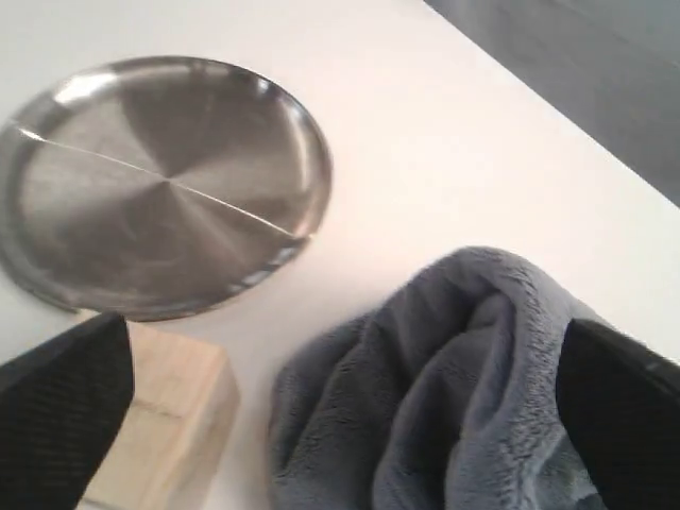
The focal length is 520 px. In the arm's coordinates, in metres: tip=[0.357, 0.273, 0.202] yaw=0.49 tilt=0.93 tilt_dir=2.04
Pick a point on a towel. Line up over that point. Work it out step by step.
Towel: at (417, 408)
Spot straight below the gripper: (322, 483)
Error right in the image: about 0.041 m
Error up in the image: about 0.026 m
Image right, in the arm's axes = (cos(yaw), sin(yaw)) = (cos(0.49), sin(0.49)) = (0.882, 0.471)
Image up, in the arm's axes = (-sin(yaw), cos(yaw)) = (-0.471, 0.882)
Move = error right * image right + error up * image up = 0.041 * (0.882, 0.471) + 0.026 * (-0.471, 0.882) = (0.024, 0.042) m
Goal = tip + move = (0.357, 0.273) + (0.024, 0.042) = (0.381, 0.315) m
Length of the move = sqrt(0.024^2 + 0.042^2) = 0.048 m
Lined up before moving (within 0.02 m)? 0.048 >= 0.02, so no
